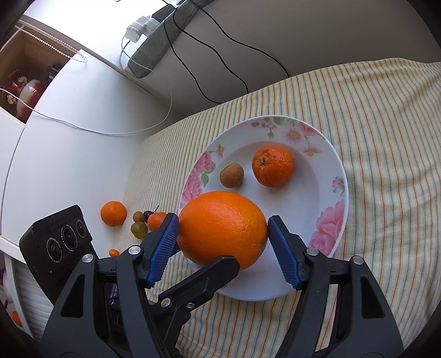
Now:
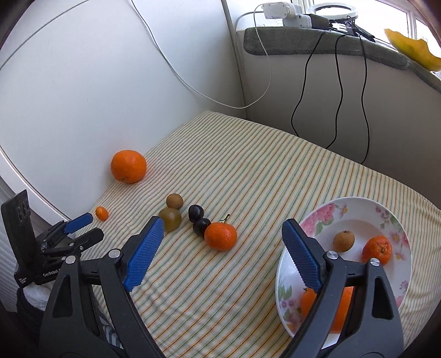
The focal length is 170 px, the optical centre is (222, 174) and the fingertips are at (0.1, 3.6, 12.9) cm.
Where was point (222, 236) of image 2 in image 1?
[154, 222]
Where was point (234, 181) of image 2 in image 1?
[163, 179]
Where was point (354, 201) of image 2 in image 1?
[226, 135]
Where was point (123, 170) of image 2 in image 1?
[109, 217]
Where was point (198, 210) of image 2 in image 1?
[147, 213]
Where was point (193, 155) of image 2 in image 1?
[143, 179]
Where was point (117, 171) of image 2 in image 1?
[106, 221]
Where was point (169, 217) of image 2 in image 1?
[136, 228]
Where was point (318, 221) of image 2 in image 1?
[201, 174]
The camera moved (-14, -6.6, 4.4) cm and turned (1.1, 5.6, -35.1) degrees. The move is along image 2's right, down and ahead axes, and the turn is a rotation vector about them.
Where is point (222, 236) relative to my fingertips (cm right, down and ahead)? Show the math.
In image 1: (154, 222)
Lens distortion: too large to triangulate
Depth ≈ 16.7 cm
Right of the camera ≈ 0.0 cm
Down from the camera ≈ 6.4 cm
From the fingertips = (right, down, depth) − fingertips = (0.0, 6.4, 16.7) − (0.1, 3.6, 12.9) = (-0.1, 2.8, 3.8) cm
If I closed now, would that point be between the fingertips? no
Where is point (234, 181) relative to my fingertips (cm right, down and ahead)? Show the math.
In image 1: (163, 179)
Lens distortion: small
Corrected for the turn = (163, 179) rotated by (-1.1, -5.6, 35.1) degrees = (152, 141)
Shift in x = 152 − 234 = -82 px
Pixels from centre = 152 − 222 = -70 px
Depth = (focal length × move right − pixels from centre × move ahead) ÷ shift = (170 × (-14) − (-70) × 4.4) ÷ (-82) = (-2380 − (-308)) ÷ (-82) = -2072 ÷ (-82) = 25.3 cm
Right of the camera = (x − centre x) × depth ÷ focal length = (234 − 222) × 25.3 ÷ 170 = 1.8 cm
Down from the camera = (y − centre y) × depth ÷ focal length = (181 − 174) × 25.3 ÷ 170 = 1.0 cm
From the fingertips = (right, down, depth) − fingertips = (1.8, 1.0, 25.3) − (0.1, 3.6, 12.9) = (1.7, -2.6, 12.4) cm
If I closed now, would that point be between the fingertips? no
